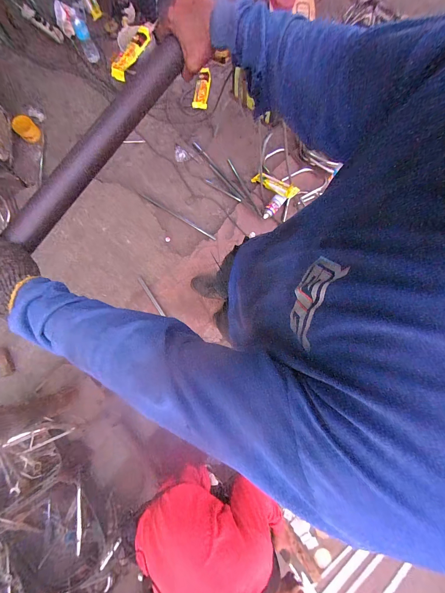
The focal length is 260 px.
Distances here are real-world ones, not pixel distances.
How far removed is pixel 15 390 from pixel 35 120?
156.8 centimetres

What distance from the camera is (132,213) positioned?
1.49 metres

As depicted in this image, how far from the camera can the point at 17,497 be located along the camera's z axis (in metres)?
1.08

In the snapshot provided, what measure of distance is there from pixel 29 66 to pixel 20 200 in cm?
90.2

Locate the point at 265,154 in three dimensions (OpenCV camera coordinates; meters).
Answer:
(0.255, -0.834, 1.545)

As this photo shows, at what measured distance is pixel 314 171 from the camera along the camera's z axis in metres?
1.47

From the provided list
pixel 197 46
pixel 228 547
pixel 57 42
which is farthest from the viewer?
pixel 57 42

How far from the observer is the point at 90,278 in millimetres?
1398

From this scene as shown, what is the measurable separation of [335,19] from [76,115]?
5.672 ft

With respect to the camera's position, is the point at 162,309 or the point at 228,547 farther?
the point at 162,309

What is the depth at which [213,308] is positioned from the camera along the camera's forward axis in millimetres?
1349

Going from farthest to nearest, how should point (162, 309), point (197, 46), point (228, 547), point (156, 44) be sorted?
point (156, 44) > point (162, 309) > point (228, 547) > point (197, 46)

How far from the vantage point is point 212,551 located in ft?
2.57

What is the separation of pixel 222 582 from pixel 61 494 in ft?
2.81

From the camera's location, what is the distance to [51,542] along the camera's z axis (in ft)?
3.61

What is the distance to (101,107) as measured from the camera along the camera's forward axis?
1.76 metres

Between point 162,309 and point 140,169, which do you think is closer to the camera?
point 162,309

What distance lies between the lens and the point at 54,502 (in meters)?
1.16

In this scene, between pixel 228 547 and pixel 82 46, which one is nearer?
pixel 228 547

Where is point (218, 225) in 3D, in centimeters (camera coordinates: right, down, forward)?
(-2.0, -39.2, 146.5)

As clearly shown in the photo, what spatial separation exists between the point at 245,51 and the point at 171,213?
1139 mm

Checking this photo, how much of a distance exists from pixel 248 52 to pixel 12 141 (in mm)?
1893

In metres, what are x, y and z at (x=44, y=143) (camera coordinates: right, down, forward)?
(-1.126, -0.968, 1.665)
